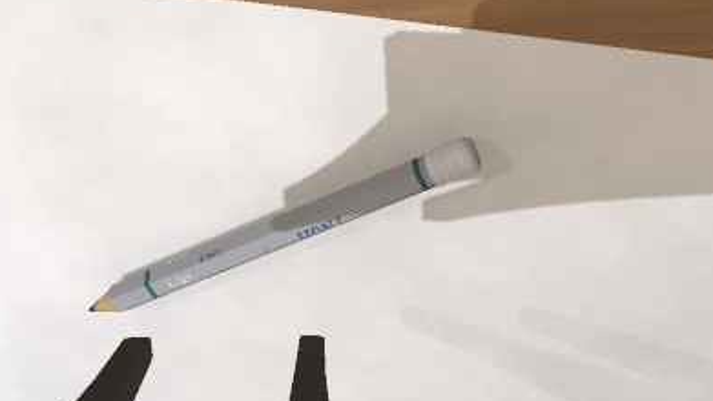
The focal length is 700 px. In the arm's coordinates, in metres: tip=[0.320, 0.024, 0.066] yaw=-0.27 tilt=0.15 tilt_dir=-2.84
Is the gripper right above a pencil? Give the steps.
Pencil: at (296, 225)
Where the gripper would land: (273, 243)
Error right in the image ≈ 0.008 m
Error up in the image ≈ 0.006 m
Image right, in the arm's axes = (cos(yaw), sin(yaw)) = (cos(-0.27), sin(-0.27)) = (0.964, -0.267)
Image up, in the arm's axes = (-sin(yaw), cos(yaw)) = (0.267, 0.964)
Move = error right × image right + error up × image up = 0.008 × (0.964, -0.267) + 0.006 × (0.267, 0.964) = (0.009, 0.004) m
Target = tip + move = (0.320, 0.024) + (0.009, 0.004) = (0.329, 0.028) m
Distance to move = √(0.009² + 0.004²) = 0.010 m
Lined up (within 0.02 m)? 0.010 < 0.02, so yes
